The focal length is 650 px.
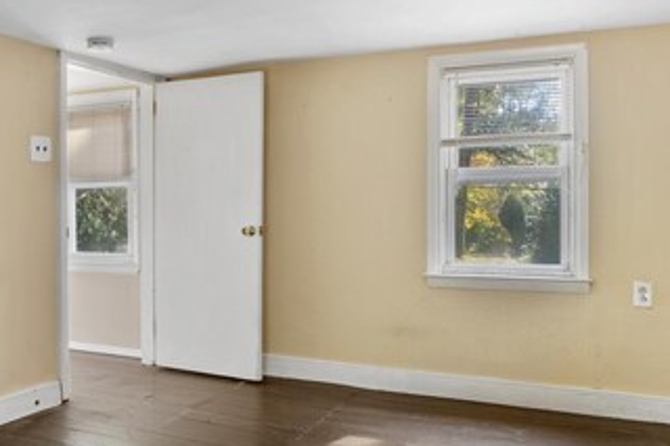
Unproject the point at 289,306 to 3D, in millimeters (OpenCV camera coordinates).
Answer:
(-302, 548, 4274)

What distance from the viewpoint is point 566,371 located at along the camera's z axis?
11.8ft

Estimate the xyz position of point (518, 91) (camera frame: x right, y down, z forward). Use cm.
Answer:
(103, -75, 374)

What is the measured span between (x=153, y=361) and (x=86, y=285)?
975mm

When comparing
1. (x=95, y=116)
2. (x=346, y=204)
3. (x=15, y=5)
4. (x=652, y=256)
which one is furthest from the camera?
(x=95, y=116)

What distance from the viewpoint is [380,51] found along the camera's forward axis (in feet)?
12.9

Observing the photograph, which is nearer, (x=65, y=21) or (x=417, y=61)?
(x=65, y=21)

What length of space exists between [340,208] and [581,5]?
179 centimetres

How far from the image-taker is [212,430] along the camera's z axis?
3.27 m

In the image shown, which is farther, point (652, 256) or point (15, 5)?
point (652, 256)

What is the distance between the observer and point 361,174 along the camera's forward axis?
13.3 feet

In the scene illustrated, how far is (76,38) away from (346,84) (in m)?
1.60

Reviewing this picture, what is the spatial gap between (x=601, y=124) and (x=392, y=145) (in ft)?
3.79

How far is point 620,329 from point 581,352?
0.24 metres

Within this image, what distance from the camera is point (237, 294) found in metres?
4.23

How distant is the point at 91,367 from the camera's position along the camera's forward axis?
4.55 meters

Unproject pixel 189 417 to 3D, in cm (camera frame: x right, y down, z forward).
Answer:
(-78, 104, 346)

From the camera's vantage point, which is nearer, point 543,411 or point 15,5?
point 15,5

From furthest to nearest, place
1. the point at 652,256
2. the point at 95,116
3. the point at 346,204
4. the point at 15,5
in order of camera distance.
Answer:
the point at 95,116 > the point at 346,204 > the point at 652,256 > the point at 15,5

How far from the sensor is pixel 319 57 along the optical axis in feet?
13.4

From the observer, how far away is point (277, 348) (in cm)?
430

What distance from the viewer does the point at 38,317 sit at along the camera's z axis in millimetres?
3635

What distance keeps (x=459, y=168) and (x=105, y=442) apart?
2407 mm
